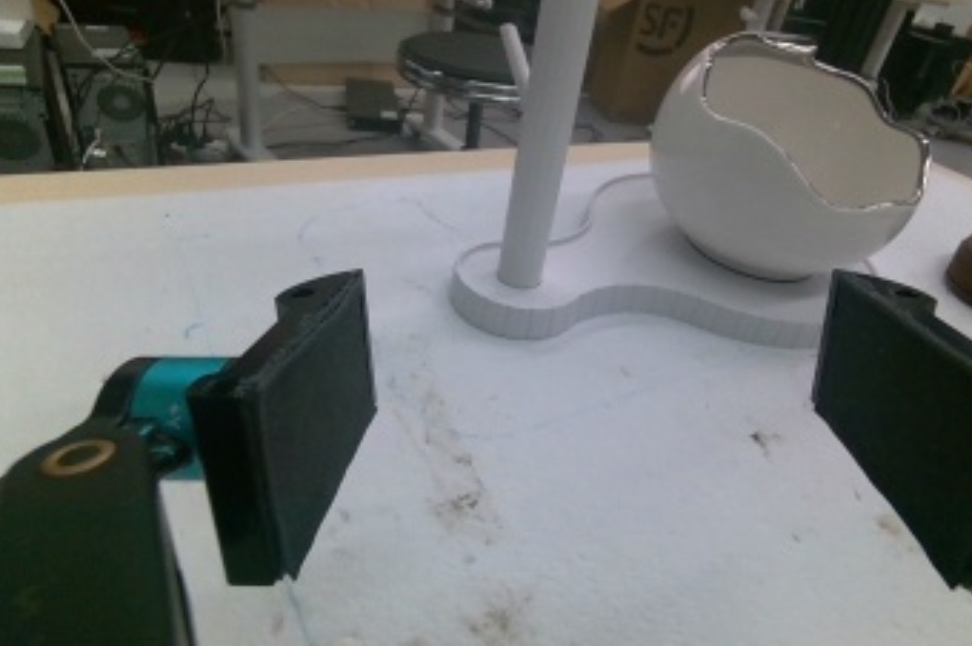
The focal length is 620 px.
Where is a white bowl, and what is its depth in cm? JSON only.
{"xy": [790, 172], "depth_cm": 26.3}
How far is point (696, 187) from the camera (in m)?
0.293
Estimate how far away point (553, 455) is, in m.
0.215
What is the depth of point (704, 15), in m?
2.529
